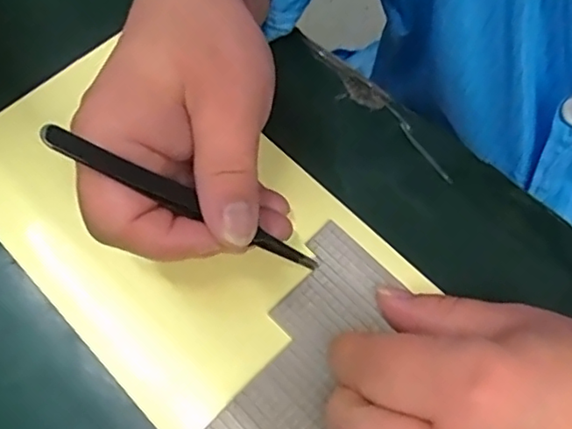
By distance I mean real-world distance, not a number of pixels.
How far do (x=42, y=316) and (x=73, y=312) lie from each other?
13 mm

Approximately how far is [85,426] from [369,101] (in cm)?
19.3

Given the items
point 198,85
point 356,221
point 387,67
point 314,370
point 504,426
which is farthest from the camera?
point 387,67

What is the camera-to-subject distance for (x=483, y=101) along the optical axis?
0.284 meters

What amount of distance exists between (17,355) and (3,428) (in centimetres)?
2.8

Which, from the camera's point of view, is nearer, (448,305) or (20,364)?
(448,305)

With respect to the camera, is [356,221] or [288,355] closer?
[288,355]

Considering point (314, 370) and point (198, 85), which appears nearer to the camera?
point (198, 85)

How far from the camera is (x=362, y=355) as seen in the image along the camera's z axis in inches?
7.75

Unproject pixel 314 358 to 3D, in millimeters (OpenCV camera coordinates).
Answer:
(12, 58, 240)

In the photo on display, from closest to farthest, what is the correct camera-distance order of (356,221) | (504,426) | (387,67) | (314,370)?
(504,426) → (314,370) → (356,221) → (387,67)

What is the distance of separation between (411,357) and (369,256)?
7.9 centimetres

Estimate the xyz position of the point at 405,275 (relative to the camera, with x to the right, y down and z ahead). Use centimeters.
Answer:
(5.2, 2.7, 25.6)

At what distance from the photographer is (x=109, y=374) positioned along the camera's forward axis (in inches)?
9.55

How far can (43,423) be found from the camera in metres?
0.237

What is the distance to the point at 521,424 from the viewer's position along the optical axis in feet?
0.545

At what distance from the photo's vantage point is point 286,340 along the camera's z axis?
9.61 inches

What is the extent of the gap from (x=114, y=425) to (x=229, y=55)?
0.486 ft

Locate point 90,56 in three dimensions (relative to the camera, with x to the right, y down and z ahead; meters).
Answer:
(-0.100, -0.081, 0.312)

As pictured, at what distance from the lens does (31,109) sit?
303 mm

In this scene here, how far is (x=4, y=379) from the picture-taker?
24.6cm

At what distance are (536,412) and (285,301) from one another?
0.371 feet

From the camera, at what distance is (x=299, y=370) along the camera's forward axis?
23.8 centimetres
